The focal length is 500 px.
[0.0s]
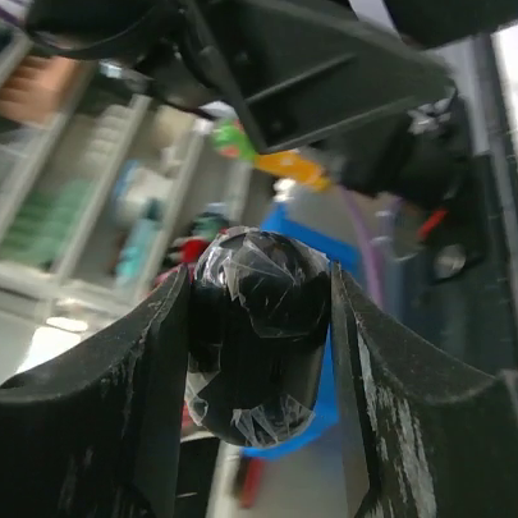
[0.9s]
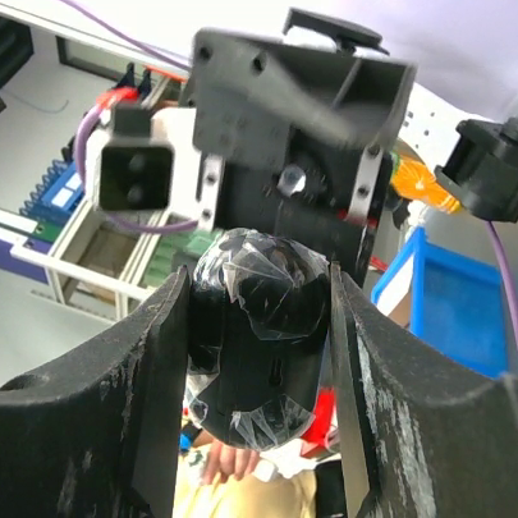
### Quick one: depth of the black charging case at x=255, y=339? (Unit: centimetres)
13.0 cm

